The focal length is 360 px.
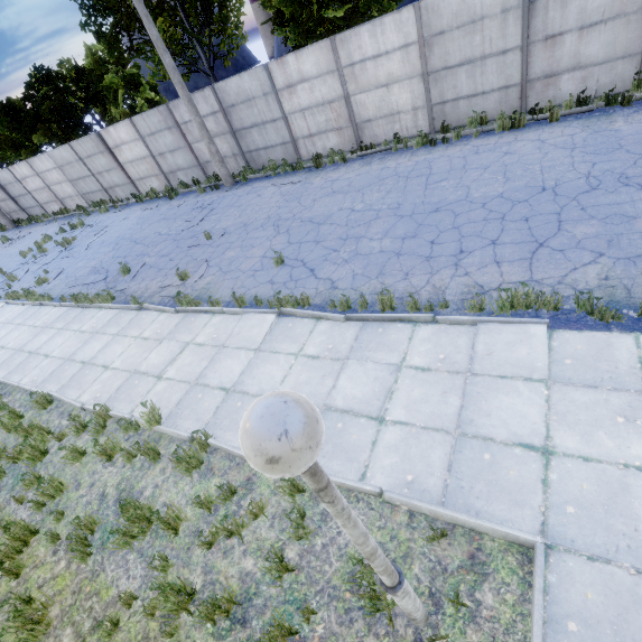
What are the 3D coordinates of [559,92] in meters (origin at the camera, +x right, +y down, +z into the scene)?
(7.28, -6.95, 10.98)

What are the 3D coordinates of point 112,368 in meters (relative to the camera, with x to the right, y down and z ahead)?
(-4.95, 1.13, 8.60)

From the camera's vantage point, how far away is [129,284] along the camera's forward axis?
40.1 ft

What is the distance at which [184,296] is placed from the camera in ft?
30.9

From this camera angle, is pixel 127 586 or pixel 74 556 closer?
pixel 127 586

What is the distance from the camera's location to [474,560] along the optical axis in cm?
353

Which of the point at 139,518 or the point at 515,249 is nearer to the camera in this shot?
the point at 139,518

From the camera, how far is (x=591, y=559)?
324 centimetres

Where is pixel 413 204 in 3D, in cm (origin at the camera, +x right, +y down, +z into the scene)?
(250, -311, 963)

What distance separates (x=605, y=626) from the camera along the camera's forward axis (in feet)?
9.52

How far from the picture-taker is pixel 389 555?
3.82 metres

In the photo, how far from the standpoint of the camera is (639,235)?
6.05 m

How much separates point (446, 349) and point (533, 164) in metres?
6.54

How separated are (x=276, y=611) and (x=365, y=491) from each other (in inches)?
59.8

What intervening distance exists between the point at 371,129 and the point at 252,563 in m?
14.4

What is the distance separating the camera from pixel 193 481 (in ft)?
17.7

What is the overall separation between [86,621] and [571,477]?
5982 millimetres

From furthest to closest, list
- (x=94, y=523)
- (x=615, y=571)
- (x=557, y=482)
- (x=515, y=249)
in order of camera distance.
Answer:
(x=515, y=249) > (x=94, y=523) > (x=557, y=482) > (x=615, y=571)

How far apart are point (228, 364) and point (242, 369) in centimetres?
44

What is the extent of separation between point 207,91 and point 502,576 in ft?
60.8

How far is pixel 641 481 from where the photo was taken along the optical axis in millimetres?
3549

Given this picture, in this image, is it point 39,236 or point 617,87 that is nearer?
point 617,87

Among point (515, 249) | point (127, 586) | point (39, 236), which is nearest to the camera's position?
point (127, 586)
